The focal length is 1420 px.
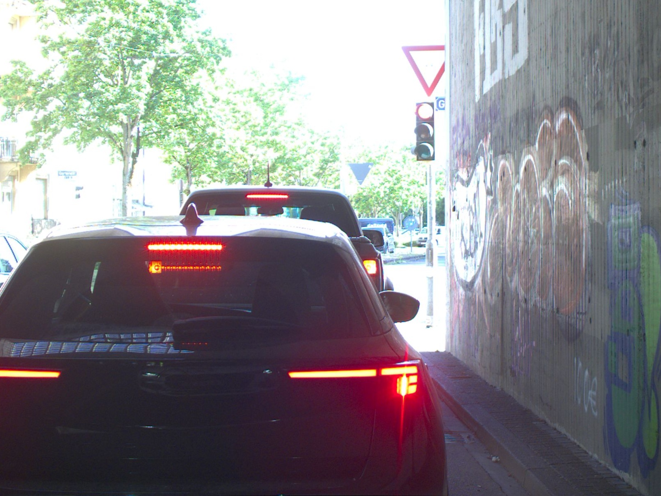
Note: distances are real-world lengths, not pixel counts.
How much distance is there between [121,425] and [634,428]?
4084 millimetres

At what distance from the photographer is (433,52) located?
64.5ft

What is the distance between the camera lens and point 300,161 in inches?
3057

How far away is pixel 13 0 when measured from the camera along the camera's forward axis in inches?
2427

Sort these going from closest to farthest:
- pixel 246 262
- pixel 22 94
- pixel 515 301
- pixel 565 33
1. pixel 246 262
2. pixel 565 33
3. pixel 515 301
4. pixel 22 94

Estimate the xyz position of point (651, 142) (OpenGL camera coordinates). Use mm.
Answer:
(1662, 543, -7334)

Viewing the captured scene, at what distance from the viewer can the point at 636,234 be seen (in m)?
7.67

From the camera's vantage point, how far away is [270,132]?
77632 millimetres

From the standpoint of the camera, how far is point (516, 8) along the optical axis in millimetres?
11704

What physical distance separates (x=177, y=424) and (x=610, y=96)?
187 inches

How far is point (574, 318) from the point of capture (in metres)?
9.47

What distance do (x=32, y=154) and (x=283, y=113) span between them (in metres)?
24.2

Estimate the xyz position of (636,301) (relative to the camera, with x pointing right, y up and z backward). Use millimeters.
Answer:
(1663, -290, -7698)

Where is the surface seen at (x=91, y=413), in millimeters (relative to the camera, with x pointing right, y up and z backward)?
(-744, -512, -4409)

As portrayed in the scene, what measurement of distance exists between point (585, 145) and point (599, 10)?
36.0 inches

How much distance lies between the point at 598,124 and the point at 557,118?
1.32m

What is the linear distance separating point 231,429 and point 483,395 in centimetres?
788

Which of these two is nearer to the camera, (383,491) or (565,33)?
(383,491)

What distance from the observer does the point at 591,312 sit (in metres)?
8.89

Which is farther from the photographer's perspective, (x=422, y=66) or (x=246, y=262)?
(x=422, y=66)

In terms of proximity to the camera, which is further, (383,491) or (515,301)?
(515,301)

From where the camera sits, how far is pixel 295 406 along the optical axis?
4338mm

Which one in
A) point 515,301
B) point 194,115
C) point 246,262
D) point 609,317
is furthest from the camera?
point 194,115
